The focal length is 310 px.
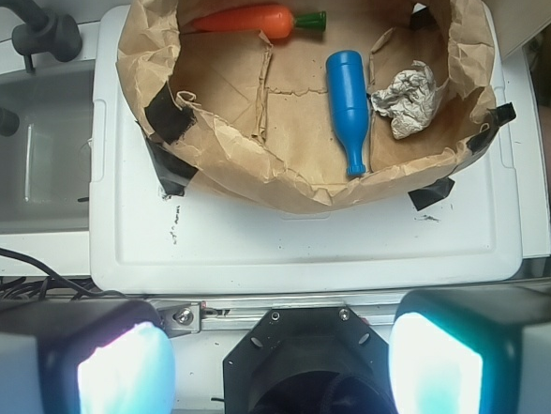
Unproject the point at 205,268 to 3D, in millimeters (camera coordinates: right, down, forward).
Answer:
(-65, 58, 286)

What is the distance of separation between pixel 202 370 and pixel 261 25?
32.6cm

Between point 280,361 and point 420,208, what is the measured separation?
0.607ft

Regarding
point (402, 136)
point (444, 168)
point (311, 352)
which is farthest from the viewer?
point (402, 136)

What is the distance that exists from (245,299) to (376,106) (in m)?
0.216

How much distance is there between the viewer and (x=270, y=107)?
0.976ft

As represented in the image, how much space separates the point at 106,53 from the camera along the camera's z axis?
30.7cm

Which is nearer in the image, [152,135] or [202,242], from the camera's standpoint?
[152,135]

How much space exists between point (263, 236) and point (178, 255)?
8.2 cm

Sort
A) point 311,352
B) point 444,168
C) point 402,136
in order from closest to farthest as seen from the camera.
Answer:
point 444,168 < point 311,352 < point 402,136

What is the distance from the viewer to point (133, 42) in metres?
0.200

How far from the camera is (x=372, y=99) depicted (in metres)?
0.289

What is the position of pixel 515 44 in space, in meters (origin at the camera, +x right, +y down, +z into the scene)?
(0.232, -0.156, 0.276)

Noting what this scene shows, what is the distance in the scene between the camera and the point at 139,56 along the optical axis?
19.7 centimetres

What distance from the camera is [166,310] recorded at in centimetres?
27.9

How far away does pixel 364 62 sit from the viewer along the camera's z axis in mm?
298

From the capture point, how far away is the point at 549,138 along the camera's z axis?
37.4cm

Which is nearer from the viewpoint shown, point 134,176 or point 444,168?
point 444,168

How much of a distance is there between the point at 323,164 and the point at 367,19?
152 mm

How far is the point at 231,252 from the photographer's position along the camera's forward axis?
0.944 ft

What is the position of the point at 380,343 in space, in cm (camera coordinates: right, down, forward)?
(9.2, 11.8, 26.4)

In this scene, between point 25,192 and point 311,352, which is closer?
point 311,352

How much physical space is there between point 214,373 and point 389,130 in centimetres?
28.0
